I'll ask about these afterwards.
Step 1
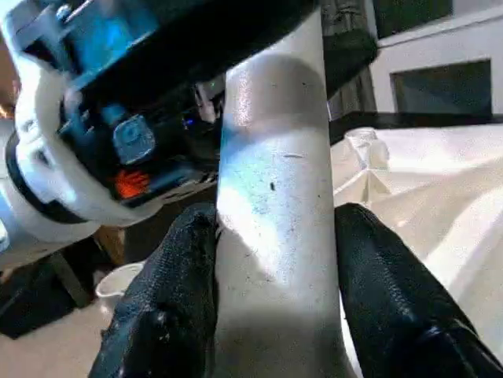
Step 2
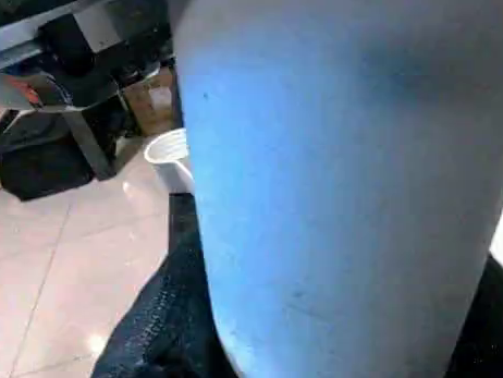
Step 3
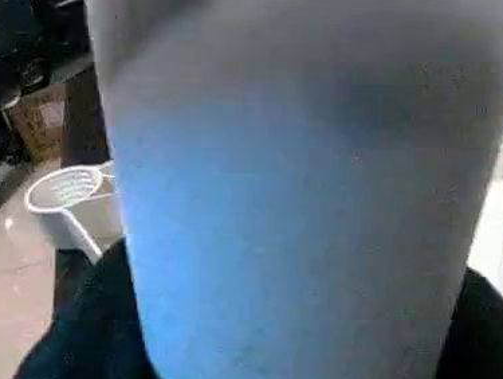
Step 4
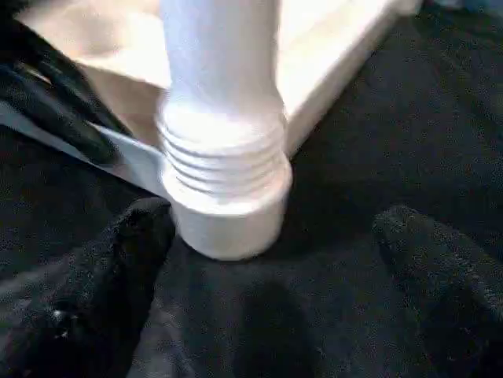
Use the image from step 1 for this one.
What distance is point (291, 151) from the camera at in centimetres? 10.0 cm
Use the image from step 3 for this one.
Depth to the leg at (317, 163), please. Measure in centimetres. 4.8 cm
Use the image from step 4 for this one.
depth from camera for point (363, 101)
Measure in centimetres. 29.0 cm
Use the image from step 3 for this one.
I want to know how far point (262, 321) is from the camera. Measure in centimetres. 5.8 cm
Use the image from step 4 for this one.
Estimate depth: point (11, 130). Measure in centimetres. 22.8 cm
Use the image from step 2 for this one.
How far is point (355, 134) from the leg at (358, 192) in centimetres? 0.7 cm
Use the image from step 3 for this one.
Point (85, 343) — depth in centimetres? 6.6 cm
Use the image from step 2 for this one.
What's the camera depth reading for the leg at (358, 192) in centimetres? 4.7 cm
